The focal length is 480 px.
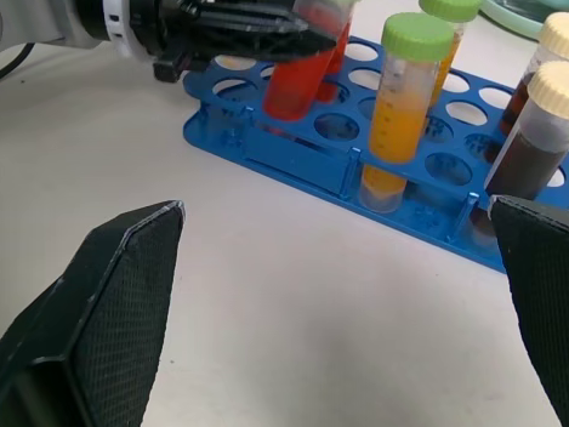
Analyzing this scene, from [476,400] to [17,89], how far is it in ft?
1.13

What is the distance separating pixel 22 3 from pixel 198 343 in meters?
0.20

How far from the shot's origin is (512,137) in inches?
9.36

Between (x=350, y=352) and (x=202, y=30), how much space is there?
17.6cm

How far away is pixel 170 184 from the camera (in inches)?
11.56

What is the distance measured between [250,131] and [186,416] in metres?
0.16

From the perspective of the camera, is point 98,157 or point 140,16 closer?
point 140,16

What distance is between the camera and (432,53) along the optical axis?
218 mm

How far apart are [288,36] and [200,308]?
0.14 metres

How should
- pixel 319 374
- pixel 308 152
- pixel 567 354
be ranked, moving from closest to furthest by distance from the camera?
pixel 567 354 → pixel 319 374 → pixel 308 152

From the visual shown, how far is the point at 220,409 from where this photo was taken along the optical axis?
209 mm

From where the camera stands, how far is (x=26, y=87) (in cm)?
33.5

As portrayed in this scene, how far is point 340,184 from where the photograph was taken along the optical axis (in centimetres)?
28.4

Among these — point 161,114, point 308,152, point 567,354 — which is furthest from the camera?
point 161,114

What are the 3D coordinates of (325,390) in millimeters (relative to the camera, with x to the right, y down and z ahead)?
(19, 79, 220)

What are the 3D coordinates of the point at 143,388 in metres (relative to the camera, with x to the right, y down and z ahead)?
(-0.023, 0.029, 0.080)

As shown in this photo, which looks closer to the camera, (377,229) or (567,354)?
(567,354)

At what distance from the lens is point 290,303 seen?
0.811 feet

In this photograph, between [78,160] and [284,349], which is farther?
[78,160]

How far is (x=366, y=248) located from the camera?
0.28 metres

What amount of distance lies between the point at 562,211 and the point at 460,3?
0.679ft

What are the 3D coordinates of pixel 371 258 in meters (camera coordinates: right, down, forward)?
(0.050, 0.026, 0.274)

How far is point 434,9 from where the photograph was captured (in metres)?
0.26
